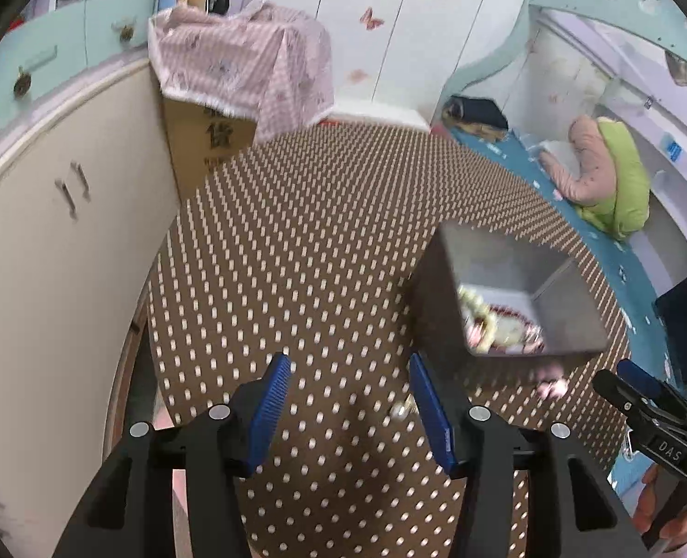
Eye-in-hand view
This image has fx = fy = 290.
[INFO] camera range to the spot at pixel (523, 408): 18 cm.
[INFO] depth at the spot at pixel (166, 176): 93 cm.
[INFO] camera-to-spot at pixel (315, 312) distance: 20 cm.
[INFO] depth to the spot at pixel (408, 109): 145 cm.
